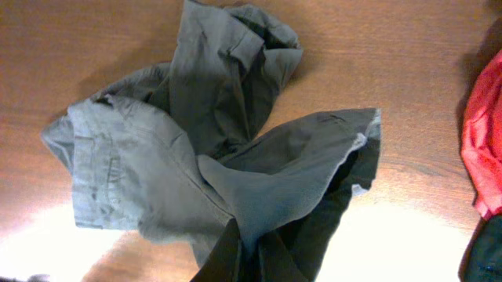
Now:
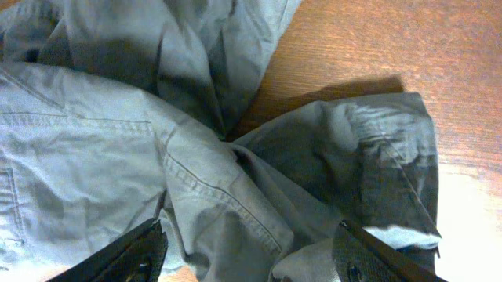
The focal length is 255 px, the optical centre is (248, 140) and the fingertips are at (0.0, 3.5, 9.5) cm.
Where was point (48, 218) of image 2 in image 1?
[133, 187]
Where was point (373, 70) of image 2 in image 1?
[335, 107]
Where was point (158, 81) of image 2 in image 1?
[214, 109]
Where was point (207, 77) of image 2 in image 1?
[242, 107]
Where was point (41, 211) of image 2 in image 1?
[131, 182]
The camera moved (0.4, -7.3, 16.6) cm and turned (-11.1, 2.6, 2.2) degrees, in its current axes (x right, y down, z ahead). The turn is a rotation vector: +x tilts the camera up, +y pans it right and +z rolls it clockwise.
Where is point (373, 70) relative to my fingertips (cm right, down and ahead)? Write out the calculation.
Match in image 1: (335, 107)
Lens distortion: small
Without the rotation = (335, 107) rotated by (11.1, -2.6, -2.2) degrees = (324, 52)
Disparity in x = 324 - 373 = -49 px
Pixels from centre = 324 - 248 = 76 px
Depth = (focal length · move right - pixels from centre · move ahead) / disparity = (255 · 0.4 - 76 · 16.6) / (-49) = (102 - 1261.6) / (-49) = -1159.6 / (-49) = 23.7 cm
Right of the camera = (x - centre x) · depth / focal length = (373 - 248) · 23.7 / 255 = 11.6 cm
Down from the camera = (y - centre y) · depth / focal length = (70 - 140) · 23.7 / 255 = -6.5 cm
Offset = (right, down, depth) - fingertips = (11.6, -6.5, 23.7) - (0.0, 3.5, 9.5) = (11.6, -10.0, 14.2) cm
Would the fingertips close on that exact spot? no
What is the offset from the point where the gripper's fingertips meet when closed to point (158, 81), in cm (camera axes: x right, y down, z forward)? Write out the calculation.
Match in image 1: (214, 109)
Lens distortion: small
Without the rotation = (214, 109) rotated by (11.1, -2.6, -2.2) degrees = (198, 58)
Disparity in x = 198 - 158 = 40 px
Pixels from centre = 198 - 248 = -50 px
Depth = (focal length · move right - pixels from centre · move ahead) / disparity = (255 · 0.4 - (-50) · 16.6) / 40 = (102 - (-830)) / 40 = 932 / 40 = 23.3 cm
Right of the camera = (x - centre x) · depth / focal length = (158 - 248) · 23.3 / 255 = -8.2 cm
Down from the camera = (y - centre y) · depth / focal length = (81 - 140) · 23.3 / 255 = -5.4 cm
Offset = (right, down, depth) - fingertips = (-8.2, -5.4, 23.3) - (0.0, 3.5, 9.5) = (-8.2, -8.9, 13.8) cm
Would the fingertips close on that exact spot? no
